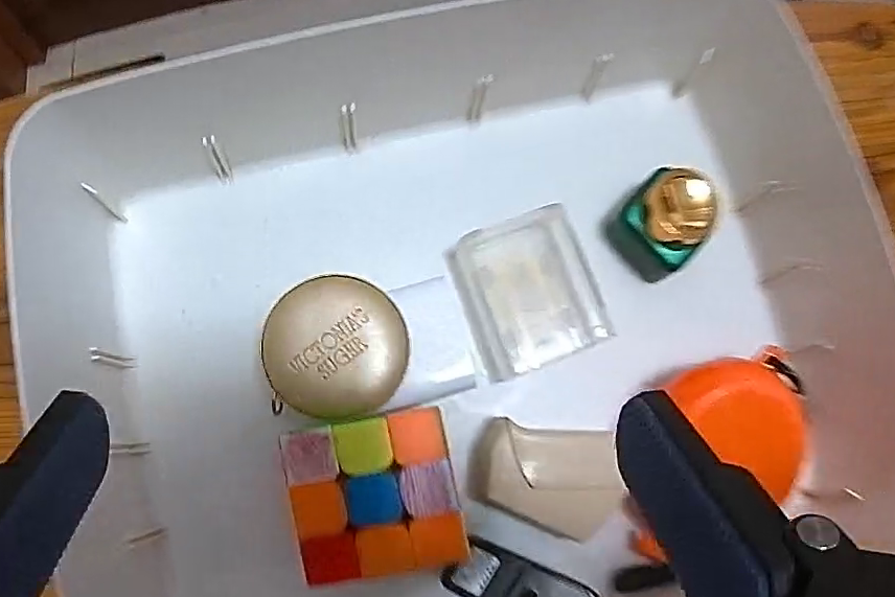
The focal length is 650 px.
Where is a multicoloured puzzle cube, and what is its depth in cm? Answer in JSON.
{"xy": [374, 494], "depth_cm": 19.3}
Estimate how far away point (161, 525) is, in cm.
23.6
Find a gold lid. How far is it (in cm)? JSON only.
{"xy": [334, 342], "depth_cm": 21.8}
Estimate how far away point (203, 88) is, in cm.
22.5
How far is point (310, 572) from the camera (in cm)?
18.5
